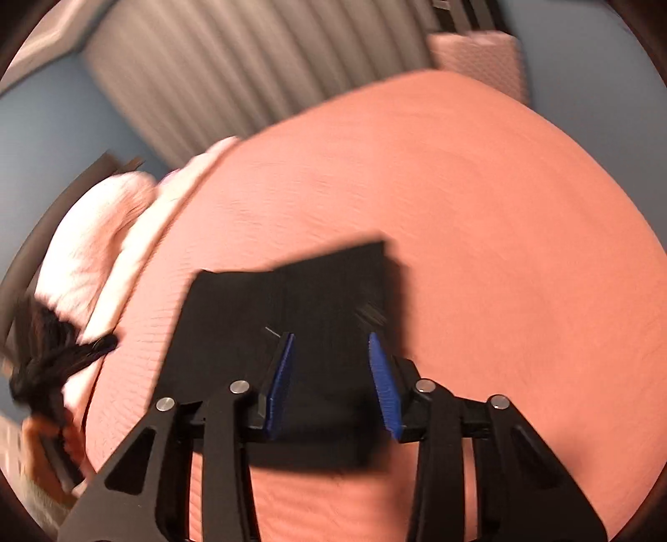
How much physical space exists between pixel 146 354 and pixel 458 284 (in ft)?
1.776

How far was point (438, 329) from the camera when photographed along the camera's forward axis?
20.6cm

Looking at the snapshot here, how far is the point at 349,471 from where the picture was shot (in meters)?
0.148

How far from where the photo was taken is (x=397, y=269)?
0.263 m

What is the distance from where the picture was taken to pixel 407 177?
0.361m

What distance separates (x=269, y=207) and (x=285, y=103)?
1.316 metres

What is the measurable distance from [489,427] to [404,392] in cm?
3.4

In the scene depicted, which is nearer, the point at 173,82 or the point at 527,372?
the point at 527,372

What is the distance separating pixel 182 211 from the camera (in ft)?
2.684

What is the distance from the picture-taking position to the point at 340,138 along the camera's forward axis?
1.910ft

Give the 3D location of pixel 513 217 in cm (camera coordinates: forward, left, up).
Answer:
(23.4, -20.8, 6.5)

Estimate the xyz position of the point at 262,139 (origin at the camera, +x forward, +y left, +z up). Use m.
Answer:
(0.980, 0.306, 0.592)

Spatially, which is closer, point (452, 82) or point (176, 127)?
point (452, 82)

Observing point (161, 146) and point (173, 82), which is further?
point (161, 146)

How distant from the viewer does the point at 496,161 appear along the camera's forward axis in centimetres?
30.3

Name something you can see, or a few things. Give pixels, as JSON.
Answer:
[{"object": "folded pants", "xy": [292, 300]}]

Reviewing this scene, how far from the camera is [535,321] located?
166mm

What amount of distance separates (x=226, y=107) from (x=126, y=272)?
1413mm
